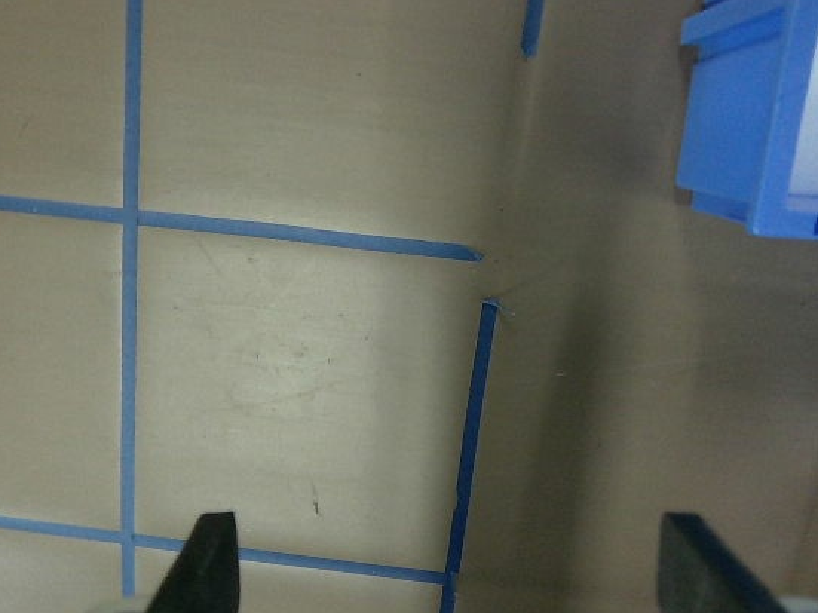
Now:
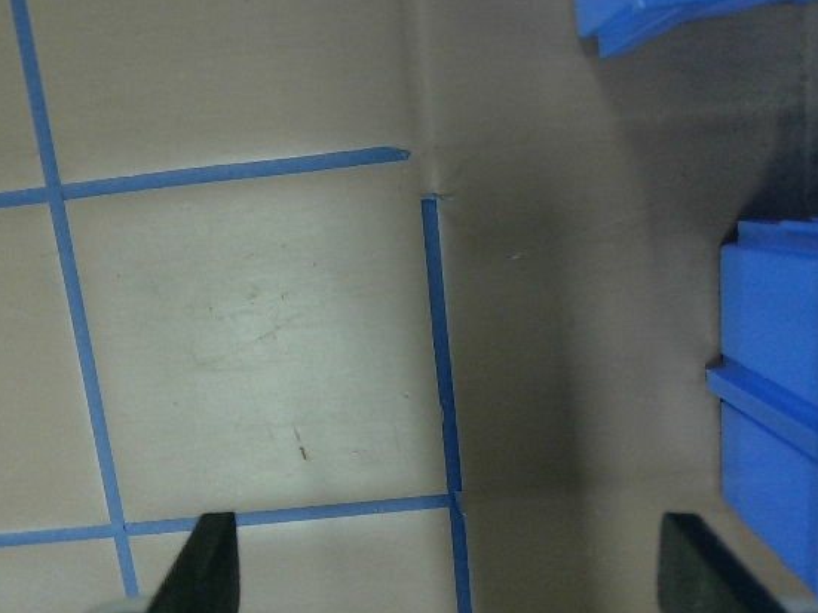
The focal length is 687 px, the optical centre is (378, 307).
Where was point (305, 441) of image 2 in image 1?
[319, 497]
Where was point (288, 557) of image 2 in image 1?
[281, 596]
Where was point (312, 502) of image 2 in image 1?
[314, 552]
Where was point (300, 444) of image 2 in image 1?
[315, 499]
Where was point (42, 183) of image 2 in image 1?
[120, 204]
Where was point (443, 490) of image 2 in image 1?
[440, 568]
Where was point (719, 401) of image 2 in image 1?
hidden
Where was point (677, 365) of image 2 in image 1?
[689, 506]
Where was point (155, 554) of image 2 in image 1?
[156, 568]
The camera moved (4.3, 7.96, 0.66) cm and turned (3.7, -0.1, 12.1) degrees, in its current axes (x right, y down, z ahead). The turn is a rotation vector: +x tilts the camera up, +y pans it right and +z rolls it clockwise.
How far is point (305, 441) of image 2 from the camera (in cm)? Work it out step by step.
Same point in image 1: (319, 497)
Lens distortion: small
Without the rotation = (319, 497) rotated by (-3.7, 0.1, -12.1) degrees = (366, 554)
Parallax in y = 554 - 441 = 113 px
Pixels from centre = 554 - 307 = 247 px
Depth = (focal length × move down - pixels from centre × move ahead) / parallax = (687 × 7.96 - 247 × 0.66) / 113 = (5468.52 - 163.02) / 113 = 5305.5 / 113 = 47.0 cm
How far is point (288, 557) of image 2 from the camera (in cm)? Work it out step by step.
Same point in image 1: (281, 596)
Lens distortion: small
Without the rotation = (281, 596) rotated by (-3.7, 0.1, -12.1) degrees = (349, 664)
Parallax in y = 664 - 557 = 107 px
Pixels from centre = 664 - 307 = 357 px
Depth = (focal length × move down - pixels from centre × move ahead) / parallax = (687 × 7.96 - 357 × 0.66) / 107 = (5468.52 - 235.62) / 107 = 5232.9 / 107 = 48.9 cm
